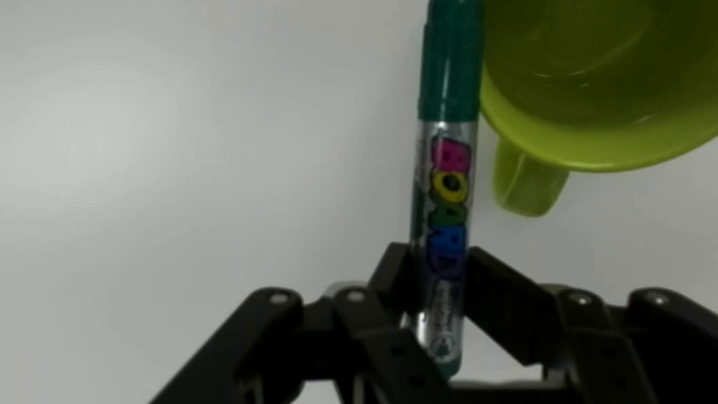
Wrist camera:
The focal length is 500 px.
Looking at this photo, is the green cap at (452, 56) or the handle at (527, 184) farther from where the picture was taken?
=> The handle.
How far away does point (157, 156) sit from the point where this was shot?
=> 294 millimetres.
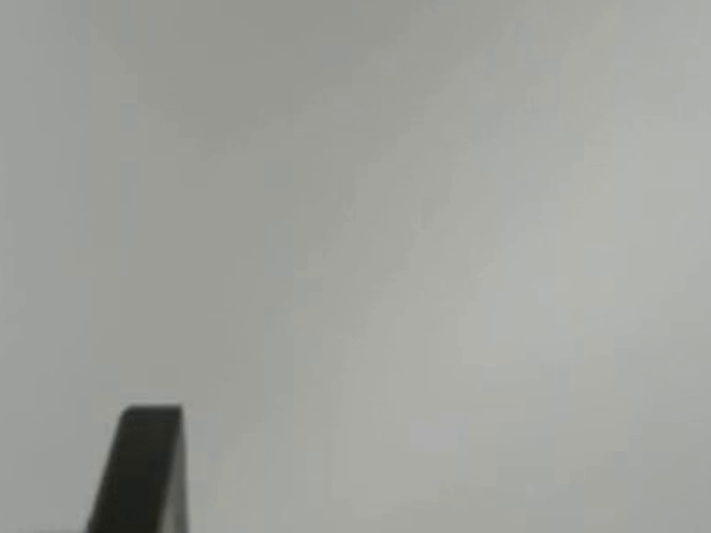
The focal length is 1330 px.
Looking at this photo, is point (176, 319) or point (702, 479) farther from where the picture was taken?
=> Point (702, 479).
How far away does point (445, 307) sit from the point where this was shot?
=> 571 millimetres.
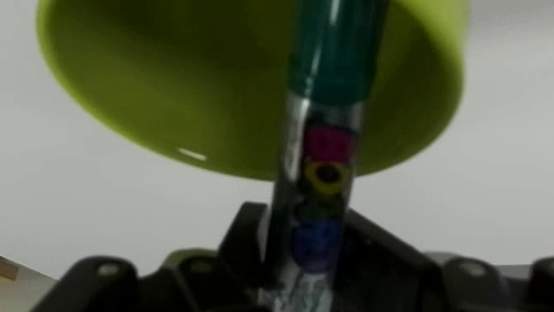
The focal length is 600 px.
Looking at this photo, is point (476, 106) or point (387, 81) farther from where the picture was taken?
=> Point (476, 106).
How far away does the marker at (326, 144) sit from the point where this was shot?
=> 138 millimetres.
